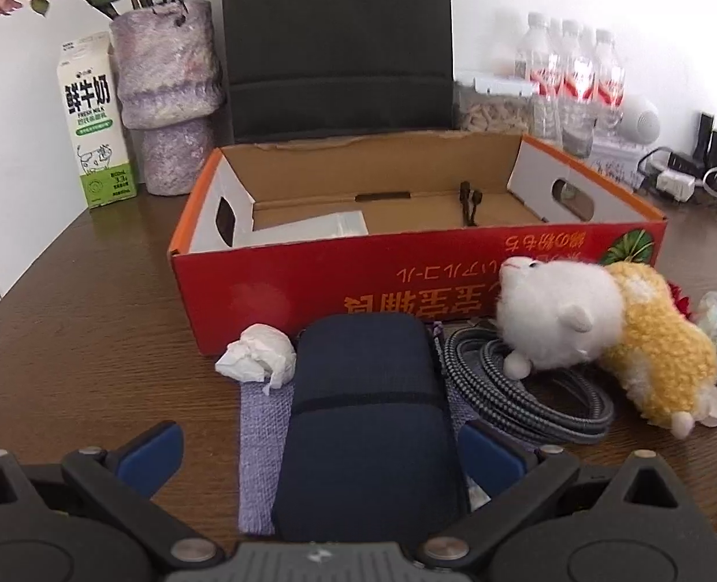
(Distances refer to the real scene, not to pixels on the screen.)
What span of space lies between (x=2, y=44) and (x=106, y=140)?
1.019 feet

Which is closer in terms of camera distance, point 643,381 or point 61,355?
point 643,381

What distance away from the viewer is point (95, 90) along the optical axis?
420mm

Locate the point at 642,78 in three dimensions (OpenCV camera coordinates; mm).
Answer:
(487, -364, 549)

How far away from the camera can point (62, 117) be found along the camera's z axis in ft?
1.660

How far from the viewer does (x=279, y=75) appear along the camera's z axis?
0.435 metres

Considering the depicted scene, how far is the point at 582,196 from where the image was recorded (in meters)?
0.348

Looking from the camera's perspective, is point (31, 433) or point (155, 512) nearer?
point (155, 512)

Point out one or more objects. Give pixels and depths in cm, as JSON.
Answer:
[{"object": "navy case", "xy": [367, 422], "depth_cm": 16.5}, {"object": "red box", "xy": [417, 277], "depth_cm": 23.7}]

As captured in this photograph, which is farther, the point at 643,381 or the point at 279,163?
the point at 279,163

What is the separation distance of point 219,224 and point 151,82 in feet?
0.820

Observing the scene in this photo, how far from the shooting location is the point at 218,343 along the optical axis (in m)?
0.240

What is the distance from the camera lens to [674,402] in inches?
6.40

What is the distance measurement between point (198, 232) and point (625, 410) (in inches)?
10.63

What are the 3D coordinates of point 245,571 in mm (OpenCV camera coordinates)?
(-15, 40, 50)

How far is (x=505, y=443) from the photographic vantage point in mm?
108

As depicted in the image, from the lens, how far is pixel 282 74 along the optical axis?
434mm

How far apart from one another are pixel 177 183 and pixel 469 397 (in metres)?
0.449
